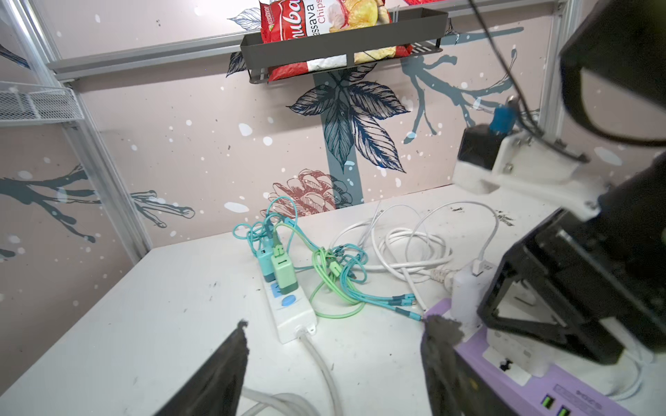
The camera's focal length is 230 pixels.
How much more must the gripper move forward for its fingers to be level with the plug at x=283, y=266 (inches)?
7.8 in ahead.
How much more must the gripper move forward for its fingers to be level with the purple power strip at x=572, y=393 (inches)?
1.7 in ahead.
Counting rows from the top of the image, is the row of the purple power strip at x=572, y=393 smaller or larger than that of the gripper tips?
The row number is larger for the purple power strip at x=572, y=393.
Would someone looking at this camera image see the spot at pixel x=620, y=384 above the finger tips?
No.
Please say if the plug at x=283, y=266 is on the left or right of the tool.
The answer is left.
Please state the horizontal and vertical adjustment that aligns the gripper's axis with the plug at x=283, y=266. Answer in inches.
Shift 2.6 in left and 5.3 in down.
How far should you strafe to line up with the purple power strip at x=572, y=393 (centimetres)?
My estimate is 20.1 cm right.
